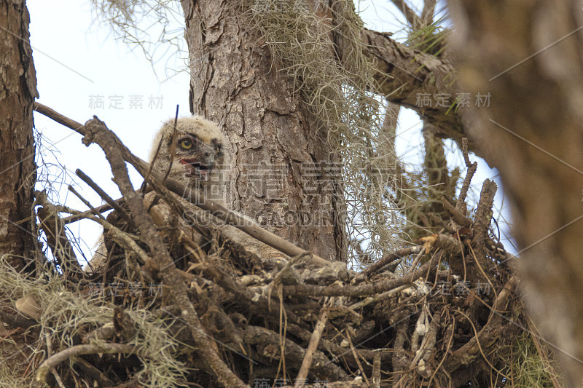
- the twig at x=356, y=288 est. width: 1.6 cm.
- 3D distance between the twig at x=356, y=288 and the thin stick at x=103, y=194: 40.9 cm.
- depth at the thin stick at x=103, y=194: 119.0 cm.
